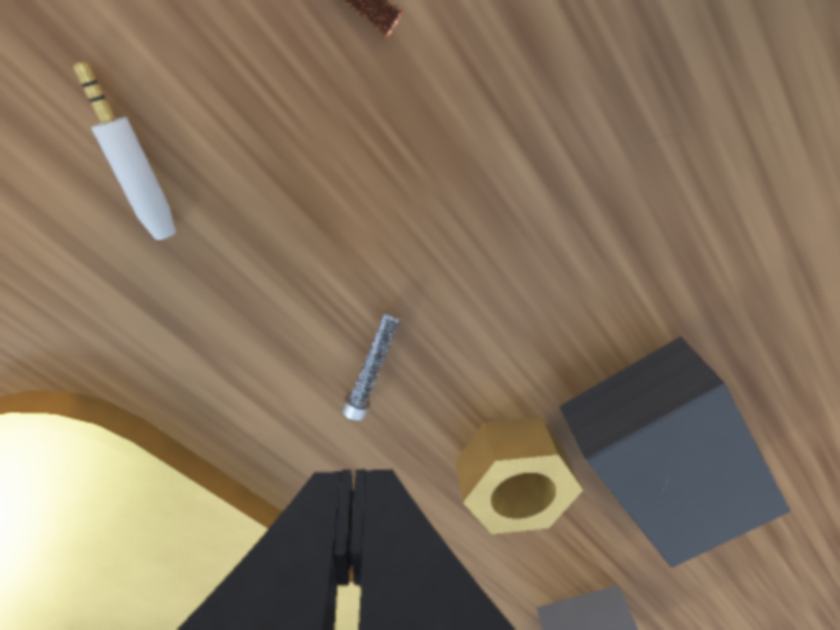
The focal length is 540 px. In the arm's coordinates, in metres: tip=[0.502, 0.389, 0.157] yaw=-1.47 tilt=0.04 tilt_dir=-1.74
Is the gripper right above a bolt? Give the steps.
Bolt: pixel (369, 368)
Spot straight below the gripper: (356, 332)
Error right in the image ≈ 0.004 m
Error up in the image ≈ -0.009 m
Image right, in the arm's axes = (cos(yaw), sin(yaw)) = (cos(-1.47), sin(-1.47)) = (0.101, -0.995)
Image up, in the arm's axes = (-sin(yaw), cos(yaw)) = (0.995, 0.101)
Move = error right * image right + error up * image up = 0.004 * (0.101, -0.995) + (-0.009) * (0.995, 0.101) = (-0.009, -0.005) m
Target = tip + move = (0.502, 0.389) + (-0.009, -0.005) = (0.493, 0.384) m
Length of the move = sqrt((-0.009)^2 + (-0.005)^2) = 0.010 m
Lined up (within 0.02 m)? 0.010 < 0.02, so yes
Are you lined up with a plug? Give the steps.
Plug: pixel (127, 159)
Spot straight below the gripper: (356, 332)
Error right in the image ≈ -0.053 m
Error up in the image ≈ 0.061 m
Image right, in the arm's axes = (cos(yaw), sin(yaw)) = (cos(-1.47), sin(-1.47)) = (0.101, -0.995)
Image up, in the arm's axes = (-sin(yaw), cos(yaw)) = (0.995, 0.101)
Move = error right * image right + error up * image up = -0.053 * (0.101, -0.995) + 0.061 * (0.995, 0.101) = (0.055, 0.059) m
Target = tip + move = (0.502, 0.389) + (0.055, 0.059) = (0.557, 0.448) m
Length of the move = sqrt(0.055^2 + 0.059^2) = 0.081 m
Lined up (within 0.02 m)? 0.081 >= 0.02, so no
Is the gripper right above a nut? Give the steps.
Nut: pixel (524, 491)
Spot straight below the gripper: (356, 332)
Error right in the image ≈ 0.061 m
Error up in the image ≈ -0.074 m
Image right, in the arm's axes = (cos(yaw), sin(yaw)) = (cos(-1.47), sin(-1.47)) = (0.101, -0.995)
Image up, in the arm's axes = (-sin(yaw), cos(yaw)) = (0.995, 0.101)
Move = error right * image right + error up * image up = 0.061 * (0.101, -0.995) + (-0.074) * (0.995, 0.101) = (-0.067, -0.068) m
Target = tip + move = (0.502, 0.389) + (-0.067, -0.068) = (0.435, 0.321) m
Length of the move = sqrt((-0.067)^2 + (-0.068)^2) = 0.095 m
Lined up (within 0.02 m)? 0.095 >= 0.02, so no
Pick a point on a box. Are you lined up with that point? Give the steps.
Box: pixel (676, 453)
Spot straight below the gripper: (356, 332)
Error right in the image ≈ 0.105 m
Error up in the image ≈ -0.037 m
Image right, in the arm's axes = (cos(yaw), sin(yaw)) = (cos(-1.47), sin(-1.47)) = (0.101, -0.995)
Image up, in the arm's axes = (-sin(yaw), cos(yaw)) = (0.995, 0.101)
Move = error right * image right + error up * image up = 0.105 * (0.101, -0.995) + (-0.037) * (0.995, 0.101) = (-0.026, -0.108) m
Target = tip + move = (0.502, 0.389) + (-0.026, -0.108) = (0.476, 0.281) m
Length of the move = sqrt((-0.026)^2 + (-0.108)^2) = 0.111 m
Lined up (within 0.02 m)? 0.111 >= 0.02, so no
